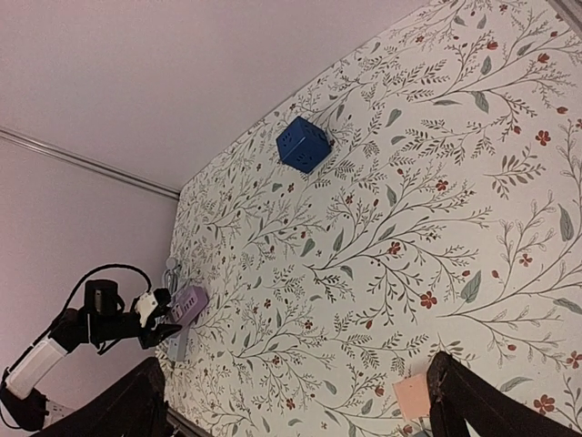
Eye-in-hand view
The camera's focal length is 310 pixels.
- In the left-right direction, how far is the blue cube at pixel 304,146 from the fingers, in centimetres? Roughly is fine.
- right by 2 centimetres
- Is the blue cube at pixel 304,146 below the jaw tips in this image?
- no
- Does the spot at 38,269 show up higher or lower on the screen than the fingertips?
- higher
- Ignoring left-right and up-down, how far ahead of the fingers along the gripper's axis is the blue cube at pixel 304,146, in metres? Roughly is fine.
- 0.40 metres
